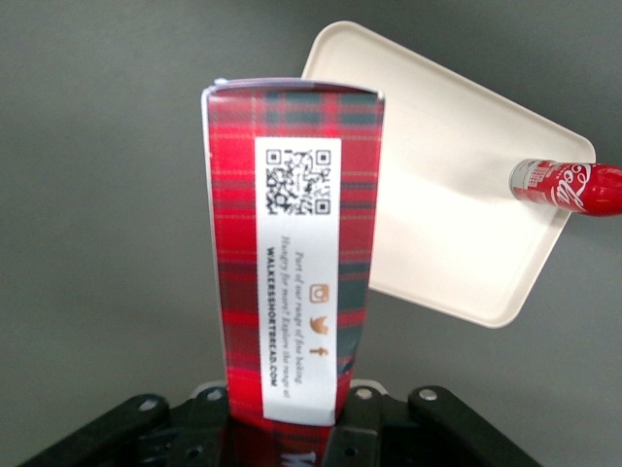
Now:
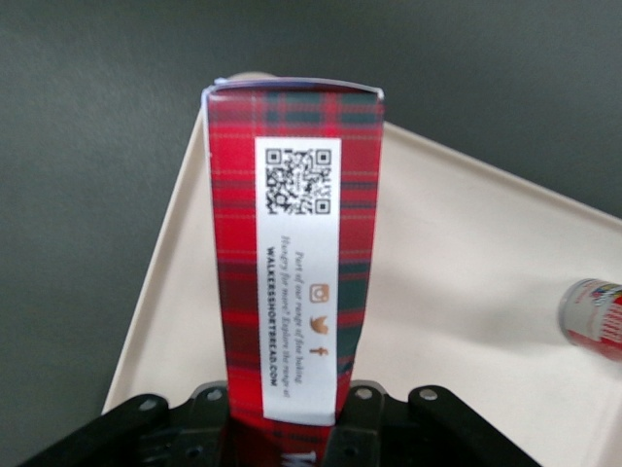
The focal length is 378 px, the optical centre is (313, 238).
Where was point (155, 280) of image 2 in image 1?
hidden
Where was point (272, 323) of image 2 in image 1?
moved
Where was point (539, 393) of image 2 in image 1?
[493, 228]
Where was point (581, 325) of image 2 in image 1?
[519, 183]
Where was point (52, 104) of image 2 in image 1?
[226, 35]
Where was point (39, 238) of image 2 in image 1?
hidden
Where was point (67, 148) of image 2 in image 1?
[232, 61]
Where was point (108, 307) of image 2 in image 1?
hidden
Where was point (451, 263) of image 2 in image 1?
[445, 143]
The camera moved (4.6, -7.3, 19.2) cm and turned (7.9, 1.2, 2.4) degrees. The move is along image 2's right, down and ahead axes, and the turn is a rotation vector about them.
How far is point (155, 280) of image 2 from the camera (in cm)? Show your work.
In image 1: hidden, so can't triangulate
Depth ≈ 23.2 cm
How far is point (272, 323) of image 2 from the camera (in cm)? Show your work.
In image 1: it moved, so can't triangulate
Depth ≈ 8.7 cm
